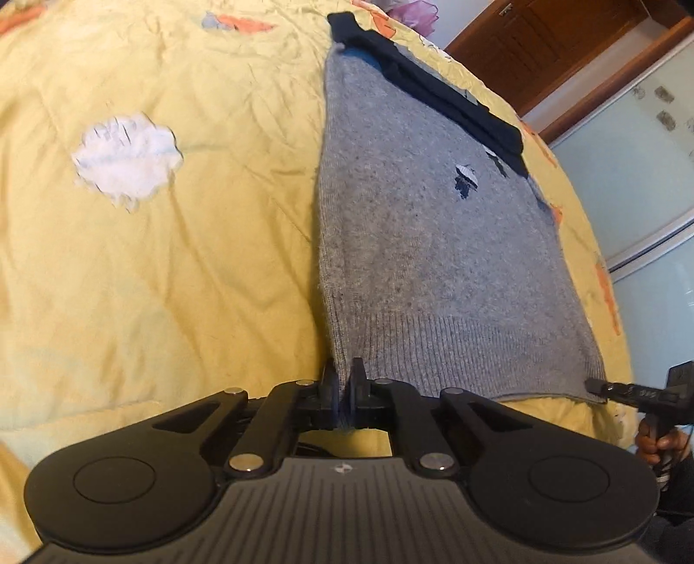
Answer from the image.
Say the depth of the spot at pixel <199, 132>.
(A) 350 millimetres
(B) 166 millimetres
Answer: B
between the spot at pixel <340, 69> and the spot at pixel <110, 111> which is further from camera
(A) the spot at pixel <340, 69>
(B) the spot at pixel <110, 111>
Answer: A
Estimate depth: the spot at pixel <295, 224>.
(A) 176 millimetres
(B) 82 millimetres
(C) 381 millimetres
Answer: A
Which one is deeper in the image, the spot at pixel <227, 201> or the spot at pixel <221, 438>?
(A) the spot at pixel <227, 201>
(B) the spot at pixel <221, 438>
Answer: A
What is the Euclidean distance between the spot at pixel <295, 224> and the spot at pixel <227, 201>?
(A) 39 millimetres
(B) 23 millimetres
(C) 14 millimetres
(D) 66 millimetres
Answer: A
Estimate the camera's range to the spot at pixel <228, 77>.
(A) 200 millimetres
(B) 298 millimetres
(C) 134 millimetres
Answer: A
